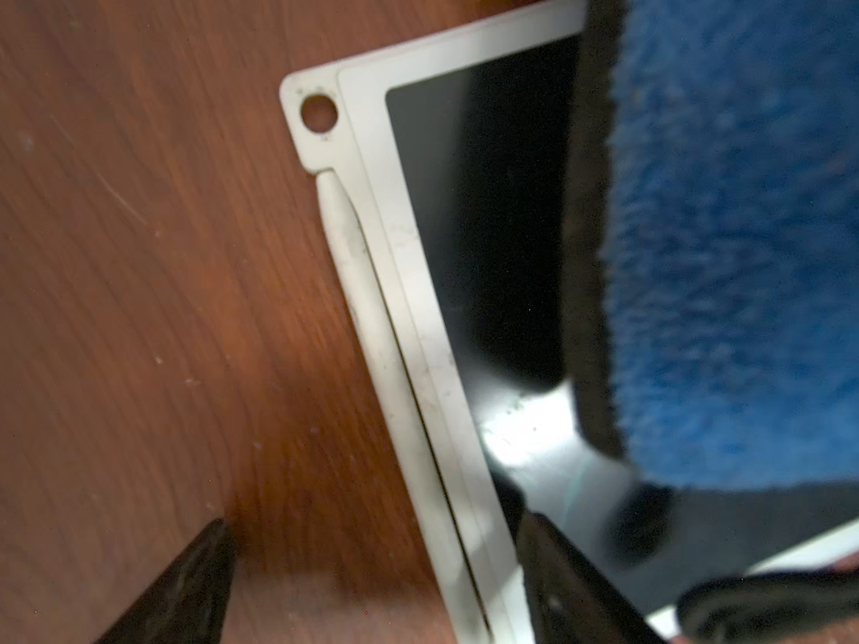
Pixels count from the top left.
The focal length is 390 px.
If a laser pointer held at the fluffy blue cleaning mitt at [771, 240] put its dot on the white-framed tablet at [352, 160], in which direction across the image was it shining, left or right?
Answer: Left.
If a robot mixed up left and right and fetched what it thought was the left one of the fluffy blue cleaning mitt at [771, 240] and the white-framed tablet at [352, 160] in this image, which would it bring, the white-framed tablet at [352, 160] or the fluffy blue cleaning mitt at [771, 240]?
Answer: The fluffy blue cleaning mitt.
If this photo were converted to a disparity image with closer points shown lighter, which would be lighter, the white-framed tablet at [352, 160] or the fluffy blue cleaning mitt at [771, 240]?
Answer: The fluffy blue cleaning mitt.
